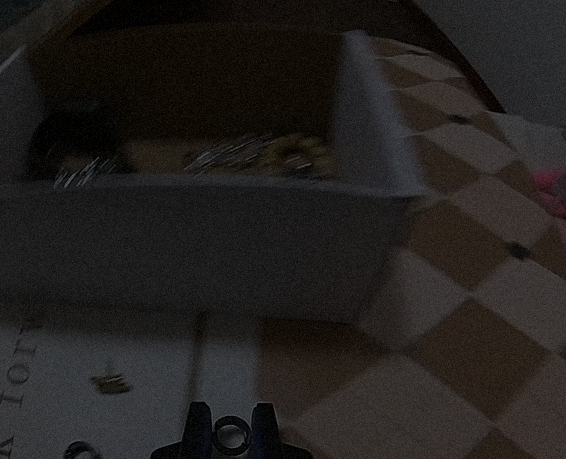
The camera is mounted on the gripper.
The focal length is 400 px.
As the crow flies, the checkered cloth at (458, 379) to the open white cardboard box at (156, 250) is 12.2 cm.
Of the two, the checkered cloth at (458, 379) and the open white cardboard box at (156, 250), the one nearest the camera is the open white cardboard box.
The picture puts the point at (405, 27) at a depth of 164.7 cm.
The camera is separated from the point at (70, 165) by 20.2 cm.
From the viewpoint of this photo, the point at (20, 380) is 12.3 cm away.
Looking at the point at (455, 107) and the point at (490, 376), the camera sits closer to the point at (490, 376).
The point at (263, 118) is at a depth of 21.2 cm.
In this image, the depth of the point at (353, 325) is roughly 15.1 cm.
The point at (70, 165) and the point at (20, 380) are 12.7 cm apart.
